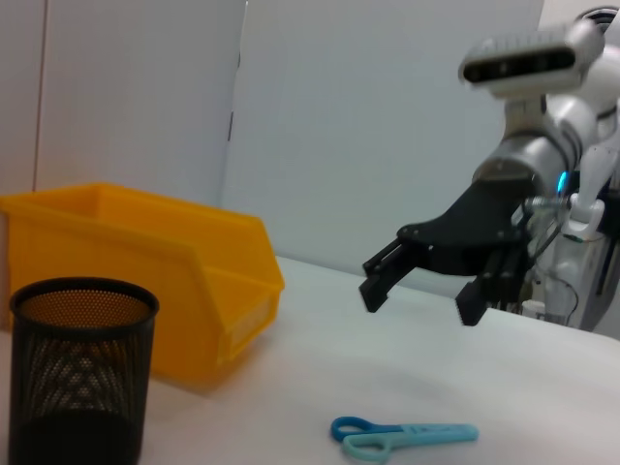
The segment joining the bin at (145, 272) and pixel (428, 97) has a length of 50.0 cm.
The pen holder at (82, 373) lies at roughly 32.7 cm from the camera.
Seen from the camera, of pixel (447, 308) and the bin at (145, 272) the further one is pixel (447, 308).
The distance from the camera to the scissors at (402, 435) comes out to 44.4 cm.
